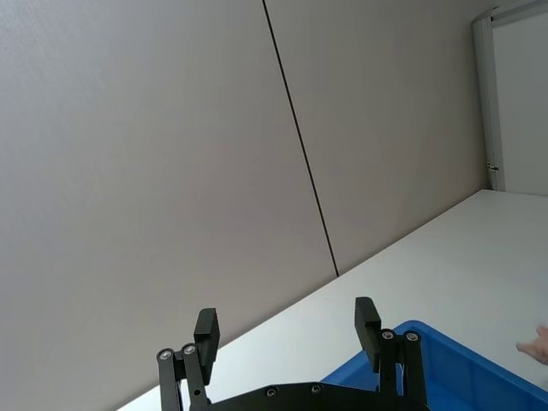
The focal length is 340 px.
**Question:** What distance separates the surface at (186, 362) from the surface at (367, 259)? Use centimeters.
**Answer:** 51.7 cm.

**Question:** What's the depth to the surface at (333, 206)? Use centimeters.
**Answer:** 58.1 cm.

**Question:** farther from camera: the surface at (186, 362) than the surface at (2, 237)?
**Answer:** No.

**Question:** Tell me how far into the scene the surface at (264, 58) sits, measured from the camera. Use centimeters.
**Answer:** 48.7 cm.

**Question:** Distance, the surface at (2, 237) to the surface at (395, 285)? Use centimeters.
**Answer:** 52.7 cm.

